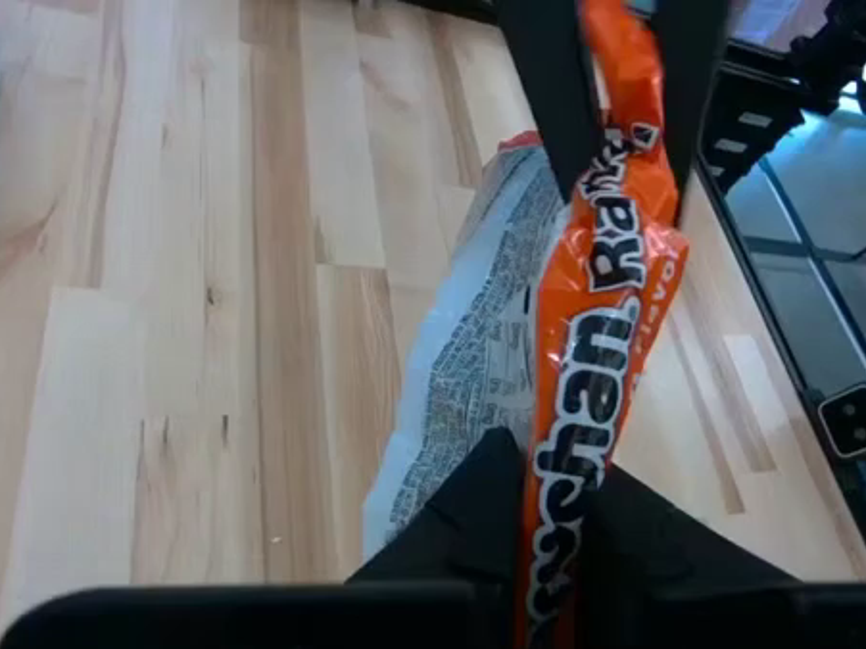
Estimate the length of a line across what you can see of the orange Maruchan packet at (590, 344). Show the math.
Physical size ≈ 1.6 cm
Opposite edges: (533, 335), (646, 353)
Size in the image = √((646 - 533)² + (353 - 335)²) = 114 px
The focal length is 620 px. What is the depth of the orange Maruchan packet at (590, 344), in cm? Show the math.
Depth = focal length × physical size / size in the image = 620 × 1.6 / 114 = 8.7 cm
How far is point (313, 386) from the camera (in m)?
0.337
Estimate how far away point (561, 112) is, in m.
0.097
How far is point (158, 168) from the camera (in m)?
0.369
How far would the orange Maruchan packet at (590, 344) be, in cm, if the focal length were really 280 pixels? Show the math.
Depth = focal length × physical size / size in the image = 280 × 1.6 / 114 = 3.9 cm
